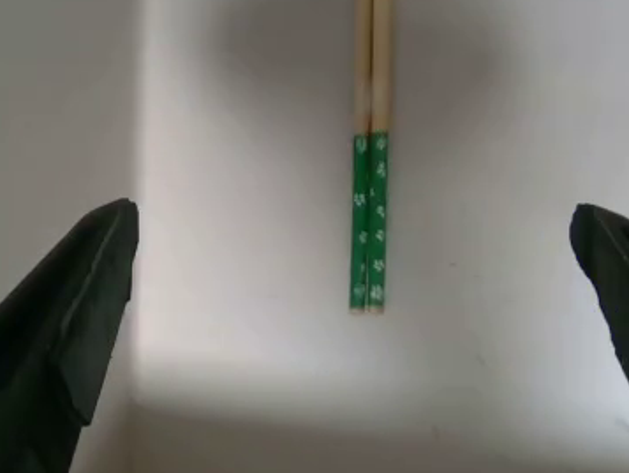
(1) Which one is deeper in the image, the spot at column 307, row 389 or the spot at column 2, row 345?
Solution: The spot at column 307, row 389 is the farther one.
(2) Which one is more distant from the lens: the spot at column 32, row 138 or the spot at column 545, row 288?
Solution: The spot at column 545, row 288.
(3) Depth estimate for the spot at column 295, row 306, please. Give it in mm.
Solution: Roughly 266 mm.
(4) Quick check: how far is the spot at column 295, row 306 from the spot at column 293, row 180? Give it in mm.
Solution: ~57 mm
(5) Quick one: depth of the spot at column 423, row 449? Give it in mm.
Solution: Roughly 266 mm from the viewpoint.
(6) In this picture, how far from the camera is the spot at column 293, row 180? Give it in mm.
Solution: It's about 262 mm away.
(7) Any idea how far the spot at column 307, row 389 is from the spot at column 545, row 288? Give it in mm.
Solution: Around 116 mm.
